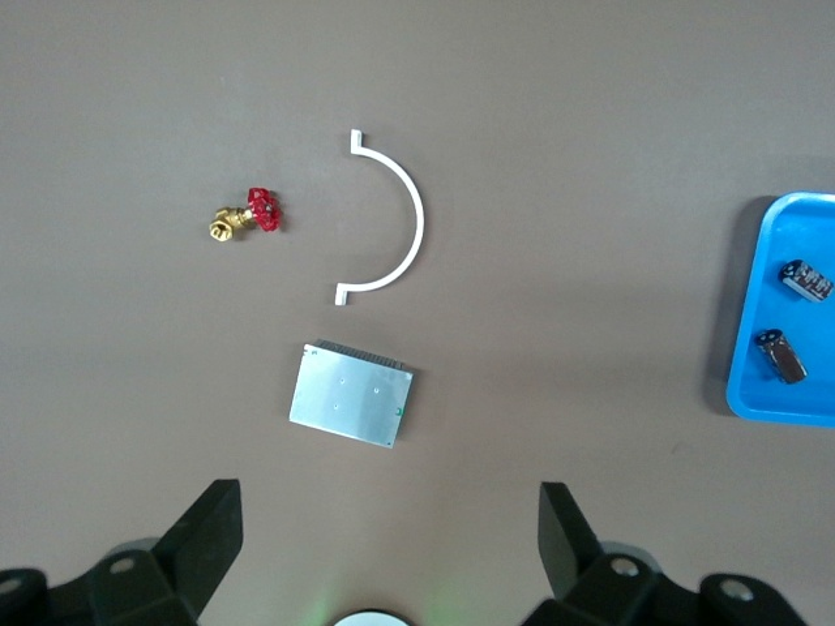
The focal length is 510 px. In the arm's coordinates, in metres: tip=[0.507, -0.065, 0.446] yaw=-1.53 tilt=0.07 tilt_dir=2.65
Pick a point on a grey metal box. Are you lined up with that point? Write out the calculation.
Grey metal box: at (351, 394)
Spot straight below the gripper: (427, 312)
Gap right in the image ≈ -0.090 m
Gap up in the image ≈ -0.090 m
Image right, in the arm's axes = (cos(yaw), sin(yaw)) = (cos(-1.53), sin(-1.53)) = (0.041, -0.999)
Image up, in the arm's axes = (-sin(yaw), cos(yaw)) = (0.999, 0.041)
Move = gap right × image right + gap up × image up = -0.090 × (0.041, -0.999) + (-0.090) × (0.999, 0.041) = (-0.094, 0.086) m
Goal = tip + move = (0.507, -0.065) + (-0.094, 0.086) = (0.413, 0.021) m
Length of the move = √((-0.094)² + 0.086²) = 0.127 m
Lined up (within 0.02 m)? 0.127 ≥ 0.02, so no
